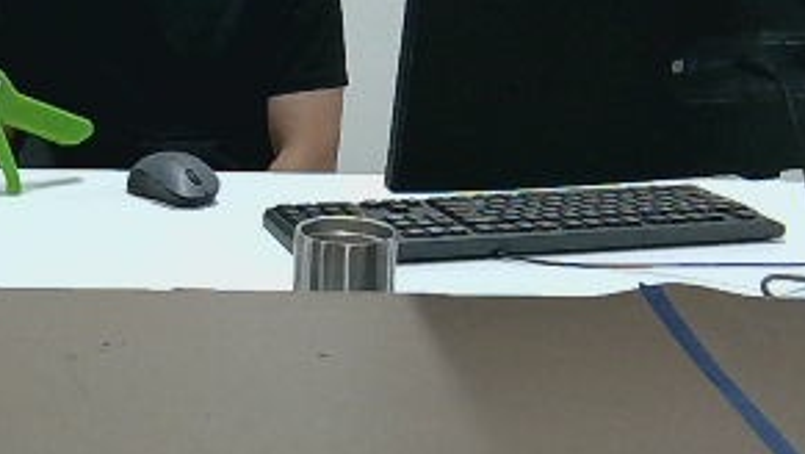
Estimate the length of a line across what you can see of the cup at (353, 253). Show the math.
Real size: about 5.6 cm
Endpoints: (294, 253), (396, 253)
Size in the image = 396 - 294 = 102 px
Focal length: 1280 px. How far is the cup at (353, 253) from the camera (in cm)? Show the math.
Depth = focal length * real size / size in the image = 1280 * 5.6 / 102 = 70.3 cm
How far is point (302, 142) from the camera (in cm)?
154.3
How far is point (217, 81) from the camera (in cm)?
154.3
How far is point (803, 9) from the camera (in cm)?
76.3
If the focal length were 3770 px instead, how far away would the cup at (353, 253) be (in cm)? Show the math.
Depth = focal length * real size / size in the image = 3770 * 5.6 / 102 = 207.0 cm
